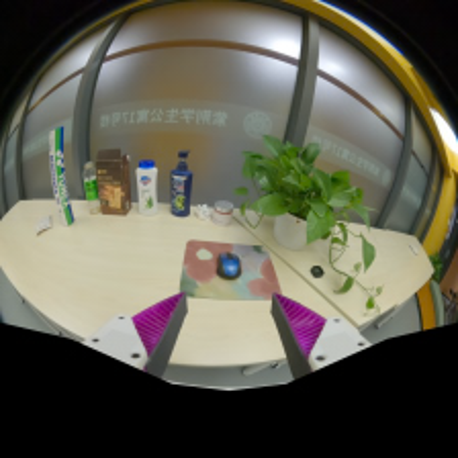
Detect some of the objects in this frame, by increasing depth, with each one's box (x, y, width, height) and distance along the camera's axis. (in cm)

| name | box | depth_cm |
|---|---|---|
| blue computer mouse | [217, 251, 24, 29] | 43.9 |
| potted green plant | [241, 135, 141, 178] | 44.4 |
| colorful mouse pad | [180, 241, 100, 60] | 45.7 |
| brown box | [96, 149, 35, 66] | 47.9 |
| small black object | [311, 266, 14, 12] | 49.6 |
| green plastic bottle | [84, 162, 16, 53] | 51.1 |
| dark blue pump bottle | [170, 151, 22, 66] | 58.2 |
| small round jar | [211, 200, 22, 25] | 61.8 |
| crumpled white tissue | [194, 204, 17, 17] | 66.1 |

